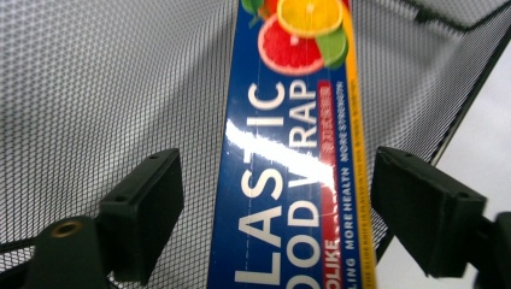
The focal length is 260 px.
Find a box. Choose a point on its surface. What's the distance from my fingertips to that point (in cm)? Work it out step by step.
Where the fingertips would meet: at (275, 159), depth ≈ 11.2 cm
Box: at (292, 242), depth ≈ 8.1 cm
Forward = object depth - fingertip depth = 8.1 - 11.2 = -3.1 cm
Right of the fingertips ≈ 0.3 cm
Down from the fingertips ≈ 2.4 cm
Total distance = √(forward² + right² + down²) = √((-3.1)² + 0.3² + 2.4²) = 3.9 cm
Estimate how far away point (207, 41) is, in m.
0.214
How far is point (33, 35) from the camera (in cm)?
22.2
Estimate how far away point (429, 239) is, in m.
0.070
